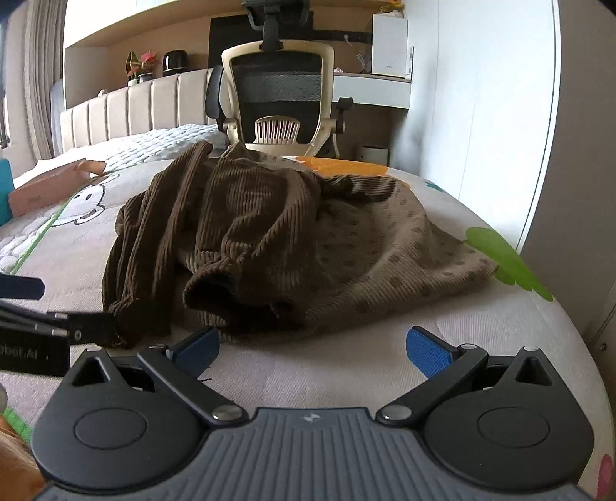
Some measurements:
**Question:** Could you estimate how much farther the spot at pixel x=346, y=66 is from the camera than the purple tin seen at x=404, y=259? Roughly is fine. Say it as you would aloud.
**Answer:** can't see any purple tin

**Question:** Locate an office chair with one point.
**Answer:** x=281, y=100

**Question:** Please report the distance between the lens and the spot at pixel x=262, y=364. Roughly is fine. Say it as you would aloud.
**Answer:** nineteen centimetres

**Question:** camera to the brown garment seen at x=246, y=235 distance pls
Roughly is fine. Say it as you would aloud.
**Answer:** twenty-three centimetres

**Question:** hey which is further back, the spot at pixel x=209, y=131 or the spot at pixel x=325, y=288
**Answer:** the spot at pixel x=209, y=131

